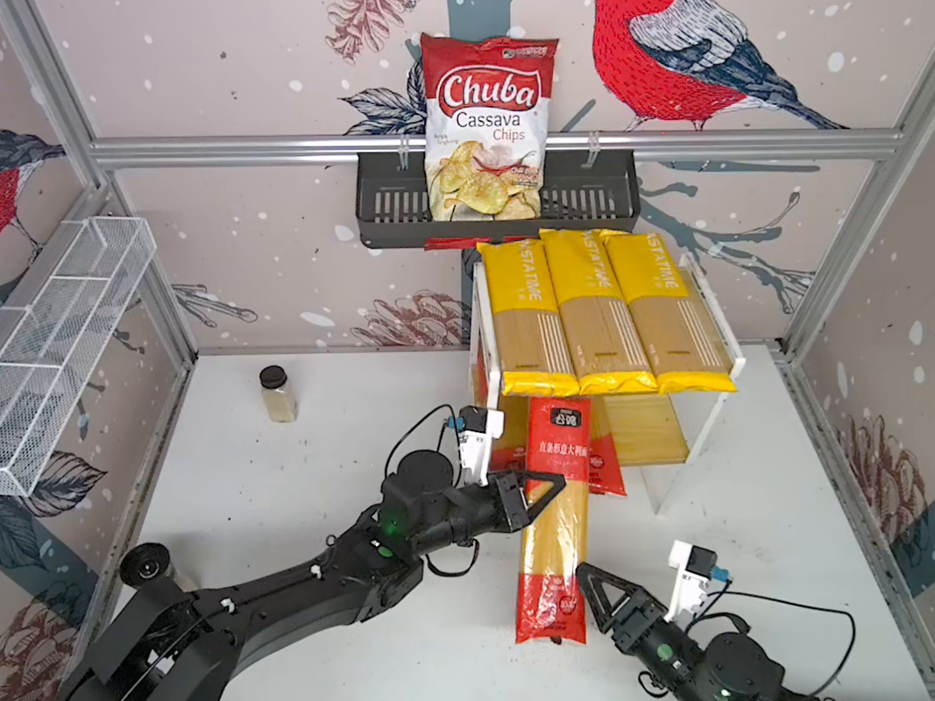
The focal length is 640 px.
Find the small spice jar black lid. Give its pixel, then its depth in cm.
(281, 403), 108.9 cm
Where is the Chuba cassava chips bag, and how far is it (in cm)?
(476, 174), 89.0 cm
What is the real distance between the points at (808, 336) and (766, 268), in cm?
17.9
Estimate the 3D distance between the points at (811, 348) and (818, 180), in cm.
35.8
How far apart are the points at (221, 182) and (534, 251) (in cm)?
53.0
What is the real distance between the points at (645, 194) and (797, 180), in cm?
24.2
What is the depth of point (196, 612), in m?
0.476
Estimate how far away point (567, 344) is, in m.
0.759
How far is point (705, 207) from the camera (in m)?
1.056
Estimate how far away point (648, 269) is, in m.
0.848
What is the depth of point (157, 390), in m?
1.194
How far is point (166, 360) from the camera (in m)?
1.245
